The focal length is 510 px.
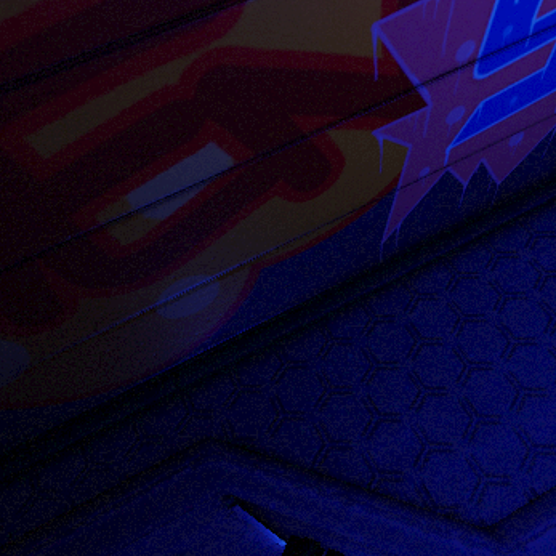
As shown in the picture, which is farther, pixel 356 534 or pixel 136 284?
pixel 356 534

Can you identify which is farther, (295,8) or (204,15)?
(295,8)

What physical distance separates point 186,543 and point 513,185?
13.1ft

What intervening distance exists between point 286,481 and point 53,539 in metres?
1.60

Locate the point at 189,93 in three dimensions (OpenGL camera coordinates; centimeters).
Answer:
(-39, 81, -219)

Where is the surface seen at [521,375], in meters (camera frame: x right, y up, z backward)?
(1.80, -0.71, -3.86)

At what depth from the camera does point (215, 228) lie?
9.80ft

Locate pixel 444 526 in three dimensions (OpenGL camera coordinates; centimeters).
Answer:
(105, -156, -339)

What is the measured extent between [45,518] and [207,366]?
151 cm

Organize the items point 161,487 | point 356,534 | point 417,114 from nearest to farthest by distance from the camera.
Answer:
point 417,114
point 356,534
point 161,487

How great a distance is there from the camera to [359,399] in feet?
12.9

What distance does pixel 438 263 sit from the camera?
441 centimetres

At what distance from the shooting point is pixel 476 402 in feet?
12.5

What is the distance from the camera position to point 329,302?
426 cm

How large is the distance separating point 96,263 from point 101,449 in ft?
6.06

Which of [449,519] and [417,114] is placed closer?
[417,114]

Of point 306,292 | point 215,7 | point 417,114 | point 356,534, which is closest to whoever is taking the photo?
point 215,7

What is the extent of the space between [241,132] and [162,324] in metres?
1.58

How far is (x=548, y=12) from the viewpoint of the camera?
2822 mm

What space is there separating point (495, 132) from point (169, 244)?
241cm

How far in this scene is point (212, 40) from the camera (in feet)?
6.69

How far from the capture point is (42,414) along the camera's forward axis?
372cm

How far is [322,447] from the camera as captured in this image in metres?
3.78
